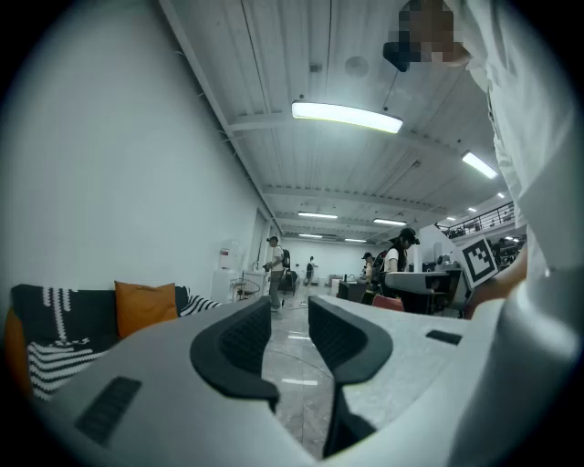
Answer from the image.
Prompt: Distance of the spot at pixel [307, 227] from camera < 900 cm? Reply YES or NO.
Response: YES

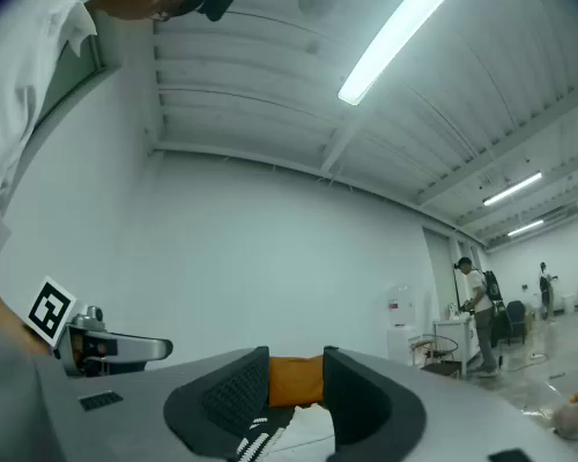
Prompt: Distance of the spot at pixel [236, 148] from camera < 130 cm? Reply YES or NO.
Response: NO

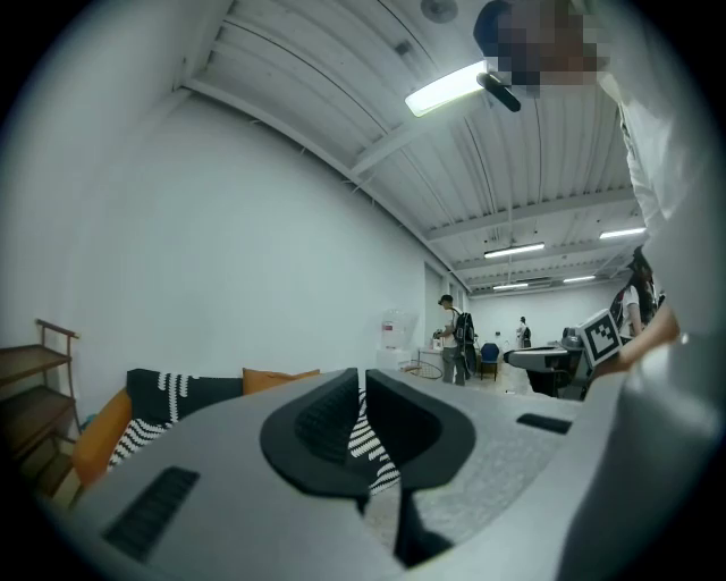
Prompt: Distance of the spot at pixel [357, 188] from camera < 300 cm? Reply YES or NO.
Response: YES

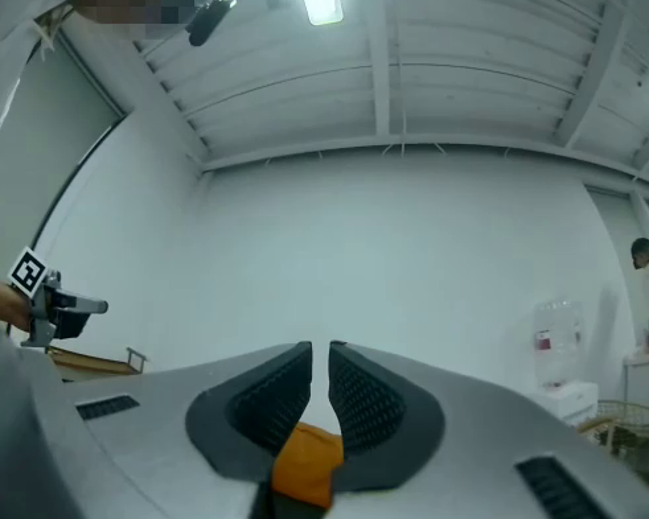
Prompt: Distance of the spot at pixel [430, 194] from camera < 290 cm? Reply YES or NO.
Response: YES

